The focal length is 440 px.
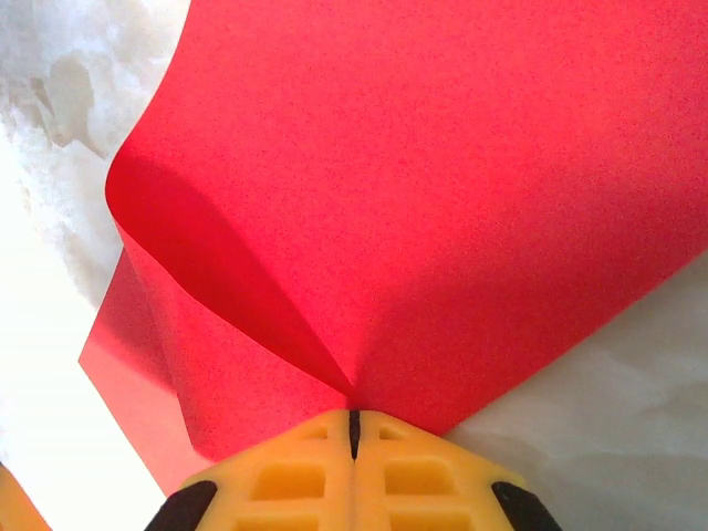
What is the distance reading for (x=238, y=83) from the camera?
87 mm

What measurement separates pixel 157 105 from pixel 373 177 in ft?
0.21

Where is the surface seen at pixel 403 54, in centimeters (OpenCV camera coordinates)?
(0.8, -3.3, 6.7)

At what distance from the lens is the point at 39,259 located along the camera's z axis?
0.18 metres

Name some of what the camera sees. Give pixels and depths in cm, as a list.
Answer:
- sheet (443, 199): 6.9 cm

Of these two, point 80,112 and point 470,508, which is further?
point 80,112

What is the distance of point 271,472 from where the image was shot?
2.74 inches

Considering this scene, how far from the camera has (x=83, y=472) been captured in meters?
0.22

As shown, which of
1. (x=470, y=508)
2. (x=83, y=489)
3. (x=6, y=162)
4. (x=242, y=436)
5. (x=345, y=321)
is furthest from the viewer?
(x=83, y=489)

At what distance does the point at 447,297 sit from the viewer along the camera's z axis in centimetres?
7.2

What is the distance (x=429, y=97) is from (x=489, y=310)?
3.4cm

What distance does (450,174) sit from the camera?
6.7 cm

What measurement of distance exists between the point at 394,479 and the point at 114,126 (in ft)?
0.38

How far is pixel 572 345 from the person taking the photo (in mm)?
65

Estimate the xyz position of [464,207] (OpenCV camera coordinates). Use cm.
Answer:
(1.7, -1.0, 6.7)

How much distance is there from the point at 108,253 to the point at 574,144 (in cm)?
13.9

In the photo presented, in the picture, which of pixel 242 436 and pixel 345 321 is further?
pixel 242 436

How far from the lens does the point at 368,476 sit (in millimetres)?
65
